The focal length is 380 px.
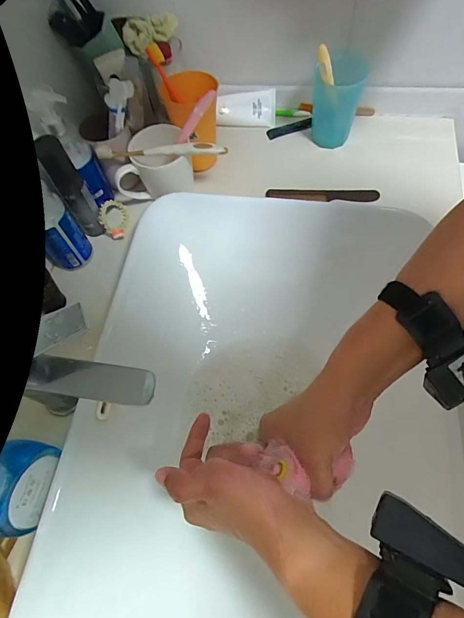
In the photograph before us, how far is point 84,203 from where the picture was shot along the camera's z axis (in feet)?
1.737

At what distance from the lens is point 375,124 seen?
0.665 m

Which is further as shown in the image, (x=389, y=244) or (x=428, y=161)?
(x=428, y=161)

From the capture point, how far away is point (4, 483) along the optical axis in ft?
1.097

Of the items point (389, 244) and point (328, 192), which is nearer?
point (389, 244)

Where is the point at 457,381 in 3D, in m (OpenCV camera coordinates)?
(0.180, 0.058, 0.301)

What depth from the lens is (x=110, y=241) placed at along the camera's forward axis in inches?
22.54

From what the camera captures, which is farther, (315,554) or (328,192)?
(328,192)

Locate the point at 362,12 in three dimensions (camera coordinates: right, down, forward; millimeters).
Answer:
(175, -398, 506)

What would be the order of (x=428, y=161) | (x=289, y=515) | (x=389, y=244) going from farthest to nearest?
(x=428, y=161)
(x=389, y=244)
(x=289, y=515)

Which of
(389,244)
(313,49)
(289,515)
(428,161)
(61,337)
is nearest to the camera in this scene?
(289,515)

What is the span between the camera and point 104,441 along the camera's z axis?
17.94 inches

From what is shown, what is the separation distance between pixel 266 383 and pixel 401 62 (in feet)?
1.733

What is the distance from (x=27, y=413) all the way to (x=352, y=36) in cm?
68.2

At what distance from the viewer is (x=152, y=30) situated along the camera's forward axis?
0.542 metres

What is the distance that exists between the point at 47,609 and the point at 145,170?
0.521 metres

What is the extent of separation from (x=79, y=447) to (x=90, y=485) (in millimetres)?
44

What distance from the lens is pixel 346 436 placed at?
1.046 ft

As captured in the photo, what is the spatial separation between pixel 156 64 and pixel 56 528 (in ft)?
1.951

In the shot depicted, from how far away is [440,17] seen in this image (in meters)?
0.512

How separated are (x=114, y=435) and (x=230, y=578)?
8.08 inches

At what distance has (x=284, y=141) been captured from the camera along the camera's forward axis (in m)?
0.655

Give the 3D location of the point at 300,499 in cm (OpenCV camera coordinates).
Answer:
(5.7, 15.7, 31.1)
